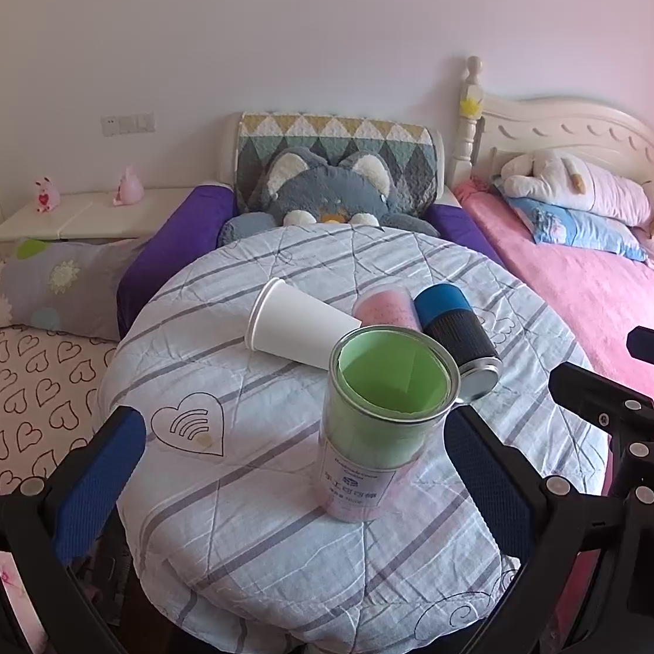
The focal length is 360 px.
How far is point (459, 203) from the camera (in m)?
1.176
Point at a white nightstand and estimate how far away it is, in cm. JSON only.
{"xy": [83, 215], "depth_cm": 122.3}
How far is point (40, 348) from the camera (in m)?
0.908
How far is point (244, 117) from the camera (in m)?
1.129
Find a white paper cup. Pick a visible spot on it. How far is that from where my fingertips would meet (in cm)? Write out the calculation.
Where the fingertips would meet: at (291, 398), depth ≈ 13.1 cm
White paper cup: at (288, 324), depth ≈ 32.1 cm
Forward = object depth - fingertip depth = 32.1 - 13.1 = 19.0 cm
Right of the fingertips ≈ -0.3 cm
Down from the fingertips ≈ -1.7 cm
Distance = sqrt(forward^2 + right^2 + down^2) = sqrt(19.0^2 + (-0.3)^2 + (-1.7)^2) = 19.1 cm
